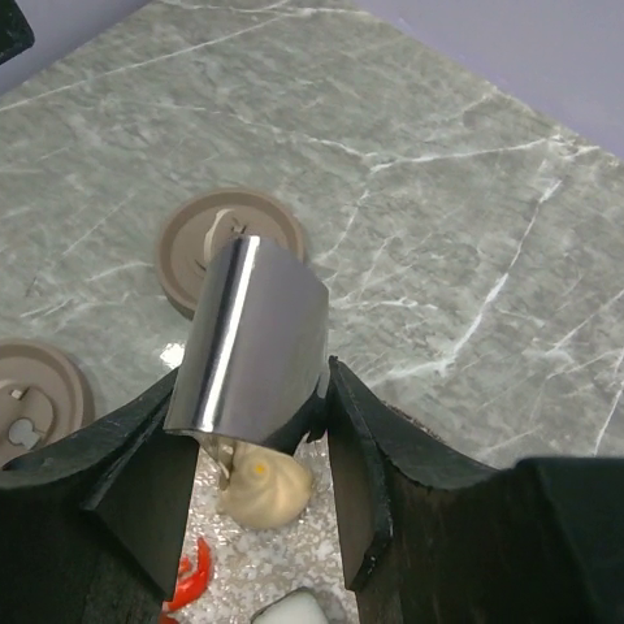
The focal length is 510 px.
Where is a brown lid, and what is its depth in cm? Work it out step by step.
Pixel: (181, 260)
Opposite edges: (159, 275), (288, 209)
Span in the image = sqrt((288 - 159)^2 + (275 - 209)^2) = 145 px
Real span ≈ 11.2 cm
Depth = focal length * real span / span in the image = 510 * 11.2 / 145 = 39.4 cm
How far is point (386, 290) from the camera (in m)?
0.395
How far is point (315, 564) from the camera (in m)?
0.307
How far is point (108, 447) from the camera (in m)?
0.083
